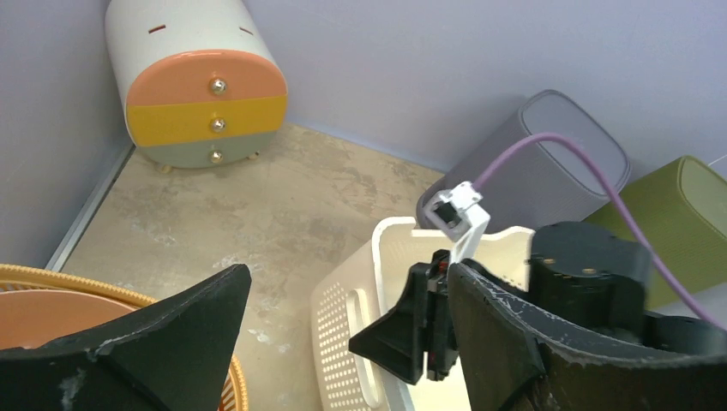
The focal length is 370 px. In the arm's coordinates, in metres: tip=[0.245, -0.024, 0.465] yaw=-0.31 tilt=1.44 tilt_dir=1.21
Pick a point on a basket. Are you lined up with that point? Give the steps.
Basket: at (19, 277)
Where the gripper would land, going straight down: (243, 399)
Error right in the picture ~ -0.177 m
Error up in the picture ~ 0.035 m
Picture right, in the arm's axes = (cos(yaw), sin(yaw)) = (cos(-0.31), sin(-0.31)) = (0.952, -0.305)
Picture up, in the arm's axes = (-sin(yaw), cos(yaw)) = (0.305, 0.952)
Move = error right * picture right + error up * picture up = -0.177 * (0.952, -0.305) + 0.035 * (0.305, 0.952) = (-0.158, 0.087) m
New position = tip + move = (0.245, -0.024) + (-0.158, 0.087) = (0.087, 0.063) m
Distance to move = sqrt((-0.158)**2 + 0.087**2) = 0.180 m
Lined up (within 0.02 m)? 0.180 >= 0.02, so no
